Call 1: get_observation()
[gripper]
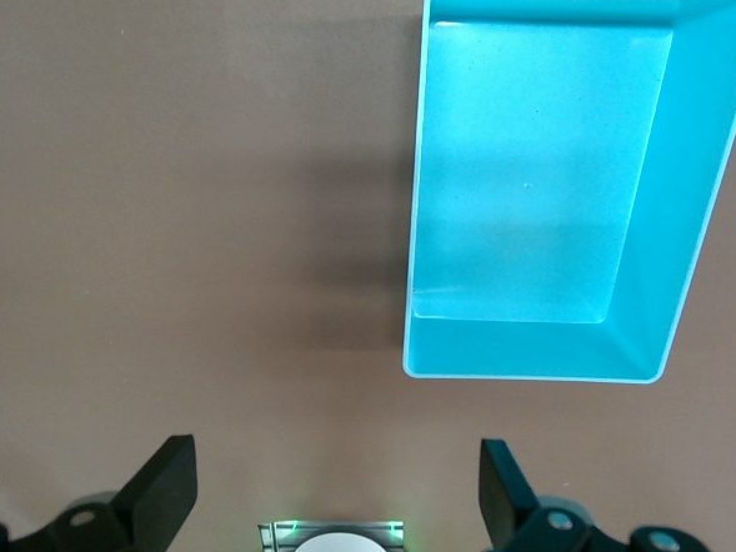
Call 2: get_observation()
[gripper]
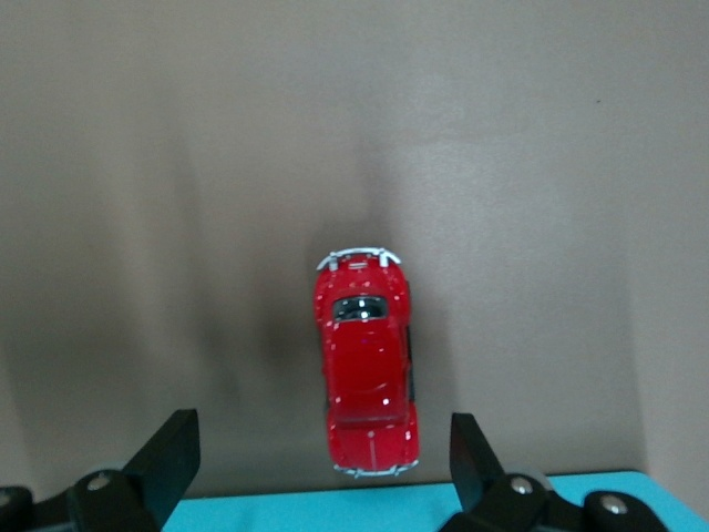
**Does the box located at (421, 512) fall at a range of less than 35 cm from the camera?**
Yes

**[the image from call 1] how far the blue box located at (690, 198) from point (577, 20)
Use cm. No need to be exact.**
18 cm

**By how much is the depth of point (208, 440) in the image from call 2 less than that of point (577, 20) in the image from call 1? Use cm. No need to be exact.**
18 cm

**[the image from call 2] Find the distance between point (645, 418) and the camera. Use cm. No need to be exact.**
22 cm

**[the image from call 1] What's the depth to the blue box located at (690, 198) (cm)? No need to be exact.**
40 cm

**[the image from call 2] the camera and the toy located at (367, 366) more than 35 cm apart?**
No

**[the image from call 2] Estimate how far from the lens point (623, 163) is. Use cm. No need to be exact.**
21 cm

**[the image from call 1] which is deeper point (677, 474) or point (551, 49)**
Point (677, 474)

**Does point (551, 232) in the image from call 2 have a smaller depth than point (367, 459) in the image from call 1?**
Yes

